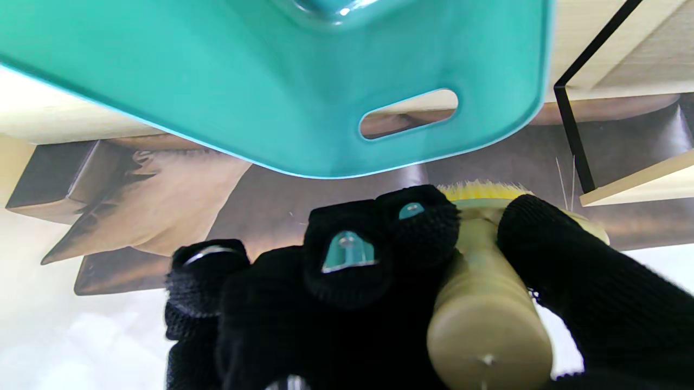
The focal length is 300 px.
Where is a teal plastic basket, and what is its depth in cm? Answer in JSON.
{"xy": [256, 76], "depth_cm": 20.4}
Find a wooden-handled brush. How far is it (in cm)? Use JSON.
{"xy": [488, 339], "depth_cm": 5.3}
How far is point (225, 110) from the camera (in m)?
0.18
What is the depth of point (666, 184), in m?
0.26
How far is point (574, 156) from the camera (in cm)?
37.0
